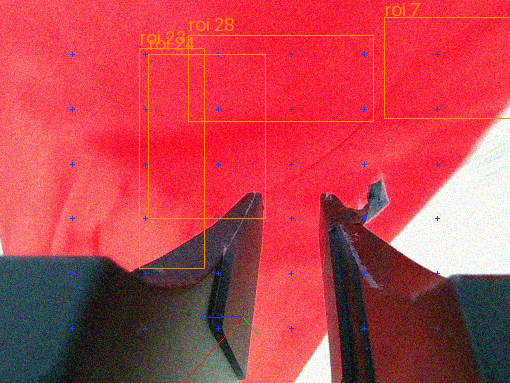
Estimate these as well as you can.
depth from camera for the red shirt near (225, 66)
7.1 inches.

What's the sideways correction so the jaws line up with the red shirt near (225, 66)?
1.2 inches to the left.

